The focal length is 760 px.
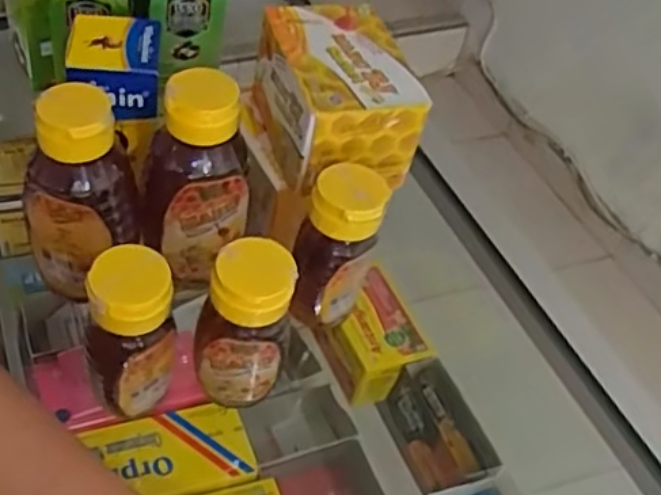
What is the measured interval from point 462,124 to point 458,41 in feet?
0.772

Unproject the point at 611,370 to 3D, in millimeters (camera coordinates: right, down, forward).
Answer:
(655, 299, 1990)

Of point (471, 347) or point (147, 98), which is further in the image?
point (471, 347)

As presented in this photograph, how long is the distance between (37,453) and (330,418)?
0.577 meters

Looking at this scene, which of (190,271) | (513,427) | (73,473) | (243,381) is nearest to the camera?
(73,473)

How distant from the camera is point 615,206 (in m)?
1.939

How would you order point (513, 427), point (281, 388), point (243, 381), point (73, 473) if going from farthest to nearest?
point (513, 427) → point (281, 388) → point (243, 381) → point (73, 473)

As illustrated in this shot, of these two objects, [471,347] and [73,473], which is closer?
[73,473]

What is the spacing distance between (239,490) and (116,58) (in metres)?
0.322

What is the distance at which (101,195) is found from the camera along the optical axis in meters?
0.381

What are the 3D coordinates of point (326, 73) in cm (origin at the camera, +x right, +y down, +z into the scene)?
(-0.5, -9.6, 42.8)

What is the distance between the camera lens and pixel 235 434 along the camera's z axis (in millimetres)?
584

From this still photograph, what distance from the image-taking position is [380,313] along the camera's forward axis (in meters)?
0.680

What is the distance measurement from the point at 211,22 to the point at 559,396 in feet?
4.488

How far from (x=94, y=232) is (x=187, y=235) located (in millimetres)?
58

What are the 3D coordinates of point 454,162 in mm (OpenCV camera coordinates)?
(335, -245, 2295)

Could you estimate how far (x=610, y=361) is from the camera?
199.6cm

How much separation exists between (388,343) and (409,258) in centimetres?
114.4

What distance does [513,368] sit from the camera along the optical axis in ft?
5.610

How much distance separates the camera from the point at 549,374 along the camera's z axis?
1675 millimetres

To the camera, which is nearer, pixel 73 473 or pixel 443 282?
pixel 73 473

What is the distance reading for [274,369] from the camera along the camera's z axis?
0.393m

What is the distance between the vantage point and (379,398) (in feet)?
2.197
